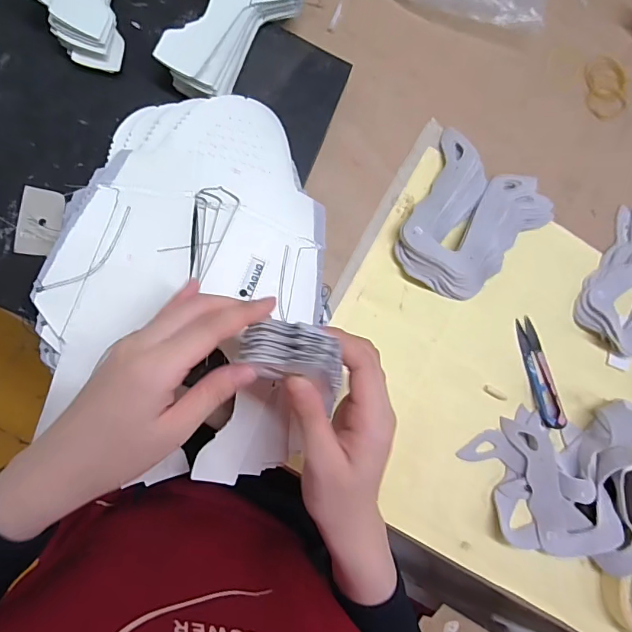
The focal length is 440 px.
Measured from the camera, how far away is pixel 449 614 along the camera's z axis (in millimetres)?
615

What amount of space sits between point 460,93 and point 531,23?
0.262 feet

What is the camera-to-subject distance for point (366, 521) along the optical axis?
29.4cm

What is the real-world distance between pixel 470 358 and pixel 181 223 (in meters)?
0.281

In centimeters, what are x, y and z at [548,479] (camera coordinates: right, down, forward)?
(19.8, 14.1, 41.3)

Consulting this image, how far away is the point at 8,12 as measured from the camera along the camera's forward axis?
1.055 ft

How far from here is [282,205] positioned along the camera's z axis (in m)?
0.337

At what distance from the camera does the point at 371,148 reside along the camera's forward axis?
1.352ft

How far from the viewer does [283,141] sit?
332 mm

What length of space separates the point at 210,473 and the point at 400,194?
11.47 inches

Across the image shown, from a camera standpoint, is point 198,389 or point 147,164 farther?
point 147,164

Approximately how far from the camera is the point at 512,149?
0.440 metres

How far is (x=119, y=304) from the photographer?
1.008ft

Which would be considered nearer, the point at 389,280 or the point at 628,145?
the point at 389,280

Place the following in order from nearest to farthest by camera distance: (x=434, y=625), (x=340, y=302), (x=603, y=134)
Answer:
(x=340, y=302)
(x=603, y=134)
(x=434, y=625)

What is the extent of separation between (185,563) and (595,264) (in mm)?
435

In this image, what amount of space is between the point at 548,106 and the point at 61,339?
1.570 ft

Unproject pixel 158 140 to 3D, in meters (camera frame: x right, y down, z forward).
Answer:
(-0.120, -0.133, 0.322)

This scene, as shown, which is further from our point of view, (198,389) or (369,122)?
(369,122)

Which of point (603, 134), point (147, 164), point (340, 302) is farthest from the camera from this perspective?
point (603, 134)

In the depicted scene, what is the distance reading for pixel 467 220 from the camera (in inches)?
16.76

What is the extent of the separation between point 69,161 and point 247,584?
334mm

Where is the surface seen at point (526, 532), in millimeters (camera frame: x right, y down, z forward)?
(183, 191, 420)
